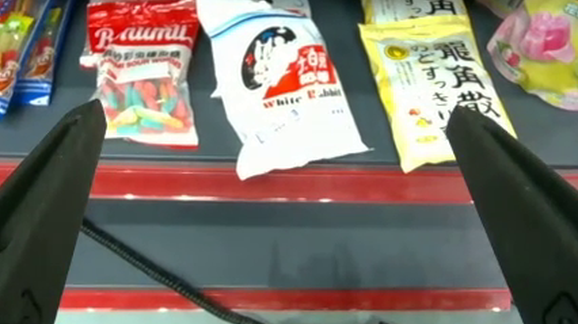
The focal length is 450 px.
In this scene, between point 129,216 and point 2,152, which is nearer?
point 2,152

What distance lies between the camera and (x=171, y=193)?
1.468 ft

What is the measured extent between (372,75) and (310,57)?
0.322ft

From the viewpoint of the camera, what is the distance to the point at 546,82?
505 millimetres

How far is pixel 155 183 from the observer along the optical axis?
439 millimetres

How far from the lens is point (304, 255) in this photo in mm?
786

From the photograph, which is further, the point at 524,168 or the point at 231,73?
the point at 231,73

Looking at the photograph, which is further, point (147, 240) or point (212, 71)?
point (147, 240)

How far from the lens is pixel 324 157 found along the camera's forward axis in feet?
1.450

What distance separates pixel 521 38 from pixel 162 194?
417 millimetres

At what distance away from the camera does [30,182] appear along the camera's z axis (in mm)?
88

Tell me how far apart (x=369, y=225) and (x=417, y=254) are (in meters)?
0.091

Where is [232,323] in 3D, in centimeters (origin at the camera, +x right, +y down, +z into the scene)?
(-10.2, 28.8, 80.6)

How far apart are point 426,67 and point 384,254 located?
401mm

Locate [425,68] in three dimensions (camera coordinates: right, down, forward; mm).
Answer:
(146, -101, 493)

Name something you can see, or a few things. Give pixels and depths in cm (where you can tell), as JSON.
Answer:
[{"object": "cable", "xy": [220, 311]}, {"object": "white candy bag", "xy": [282, 69], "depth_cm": 44.8}]

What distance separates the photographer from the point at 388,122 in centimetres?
48.1

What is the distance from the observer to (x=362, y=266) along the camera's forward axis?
78.6cm
